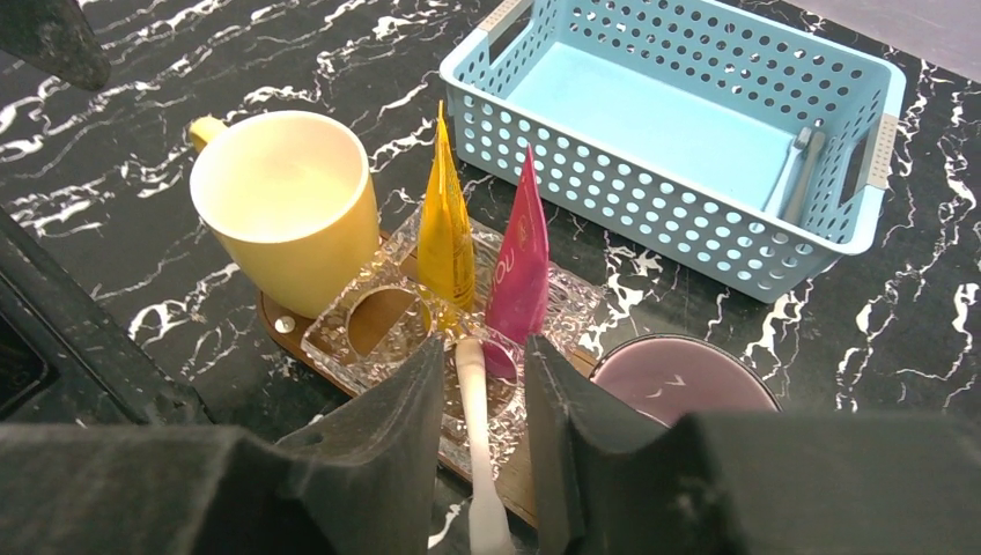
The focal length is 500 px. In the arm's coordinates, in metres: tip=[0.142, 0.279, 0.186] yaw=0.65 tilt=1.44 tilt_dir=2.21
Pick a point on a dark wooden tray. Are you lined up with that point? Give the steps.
Dark wooden tray: pixel (281, 324)
Where the gripper would land if lowered vertically: (481, 407)
Gap right in the picture ≈ -0.119 m
Gap up in the picture ≈ 0.079 m
Picture right, in the arm's axes = (cos(yaw), sin(yaw)) = (cos(0.65), sin(0.65)) = (0.796, 0.605)
Picture up, in the arm's axes = (-sin(yaw), cos(yaw)) = (-0.605, 0.796)
Move = gap right * picture right + gap up * picture up = -0.119 * (0.796, 0.605) + 0.079 * (-0.605, 0.796) = (-0.143, -0.009) m
Target = tip + move = (0.142, 0.279) + (-0.143, -0.009) = (-0.001, 0.270) m
Length of the move = sqrt((-0.143)^2 + (-0.009)^2) = 0.143 m
Lined up (within 0.02 m)? 0.143 >= 0.02, so no
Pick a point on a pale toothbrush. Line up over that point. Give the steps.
Pale toothbrush: pixel (474, 405)
Where the gripper would land if lowered vertically: (481, 407)
Gap right in the picture ≈ -0.003 m
Gap up in the picture ≈ 0.001 m
Picture right, in the arm's axes = (cos(yaw), sin(yaw)) = (cos(0.65), sin(0.65)) = (0.796, 0.605)
Picture up, in the arm's axes = (-sin(yaw), cos(yaw)) = (-0.605, 0.796)
Move = gap right * picture right + gap up * picture up = -0.003 * (0.796, 0.605) + 0.001 * (-0.605, 0.796) = (-0.003, -0.001) m
Target = tip + move = (0.142, 0.279) + (-0.003, -0.001) = (0.139, 0.278) m
Length of the move = sqrt((-0.003)^2 + (-0.001)^2) = 0.003 m
Lined up before the move (within 0.02 m)? 0.003 < 0.02, so yes
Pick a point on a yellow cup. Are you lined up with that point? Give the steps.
Yellow cup: pixel (282, 209)
Where the gripper would land if lowered vertically: (481, 407)
Gap right in the picture ≈ -0.100 m
Gap up in the picture ≈ 0.105 m
Picture right, in the arm's axes = (cos(yaw), sin(yaw)) = (cos(0.65), sin(0.65)) = (0.796, 0.605)
Picture up, in the arm's axes = (-sin(yaw), cos(yaw)) = (-0.605, 0.796)
Move = gap right * picture right + gap up * picture up = -0.100 * (0.796, 0.605) + 0.105 * (-0.605, 0.796) = (-0.143, 0.023) m
Target = tip + move = (0.142, 0.279) + (-0.143, 0.023) = (-0.001, 0.302) m
Length of the move = sqrt((-0.143)^2 + 0.023^2) = 0.145 m
Lined up (within 0.02 m)? 0.145 >= 0.02, so no
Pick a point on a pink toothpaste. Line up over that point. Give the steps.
Pink toothpaste: pixel (521, 266)
Where the gripper would land if lowered vertically: (481, 407)
Gap right in the picture ≈ 0.014 m
Gap up in the picture ≈ 0.042 m
Picture right, in the arm's axes = (cos(yaw), sin(yaw)) = (cos(0.65), sin(0.65)) = (0.796, 0.605)
Picture up, in the arm's axes = (-sin(yaw), cos(yaw)) = (-0.605, 0.796)
Move = gap right * picture right + gap up * picture up = 0.014 * (0.796, 0.605) + 0.042 * (-0.605, 0.796) = (-0.014, 0.042) m
Target = tip + move = (0.142, 0.279) + (-0.014, 0.042) = (0.128, 0.321) m
Length of the move = sqrt((-0.014)^2 + 0.042^2) = 0.044 m
Lined up before the move (within 0.02 m)? 0.044 >= 0.02, so no
